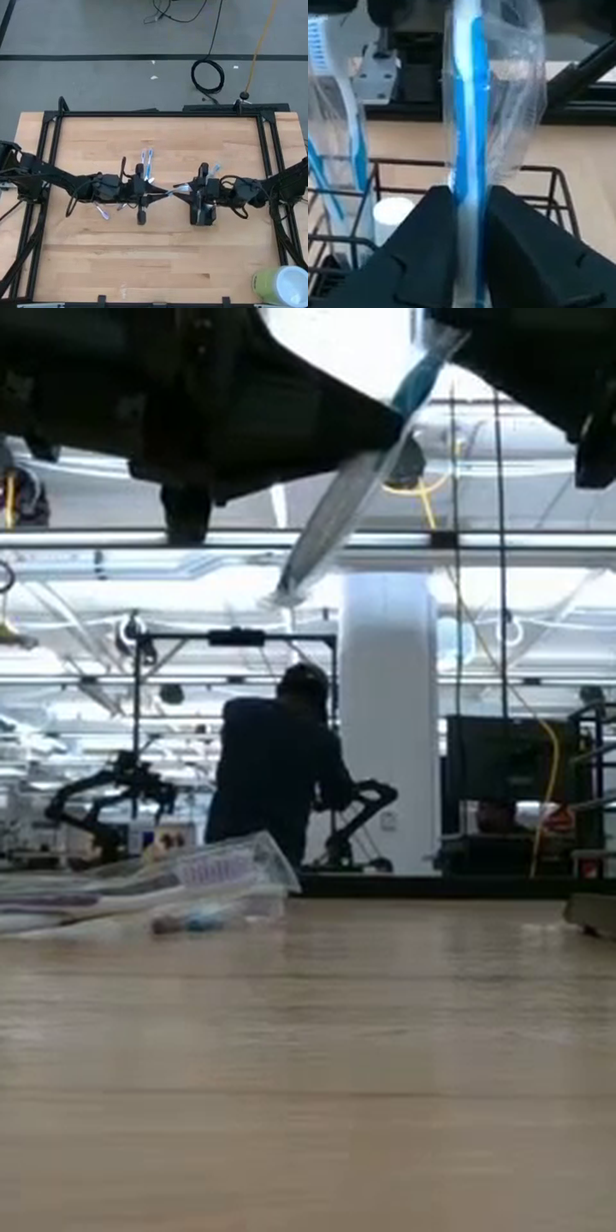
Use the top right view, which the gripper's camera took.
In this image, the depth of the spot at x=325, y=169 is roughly 0.28 m.
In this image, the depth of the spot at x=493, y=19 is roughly 0.11 m.
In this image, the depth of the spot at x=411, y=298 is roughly 0.06 m.
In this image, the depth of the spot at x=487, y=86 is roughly 0.10 m.
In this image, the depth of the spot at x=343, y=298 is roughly 0.06 m.
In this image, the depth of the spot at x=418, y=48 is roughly 0.52 m.
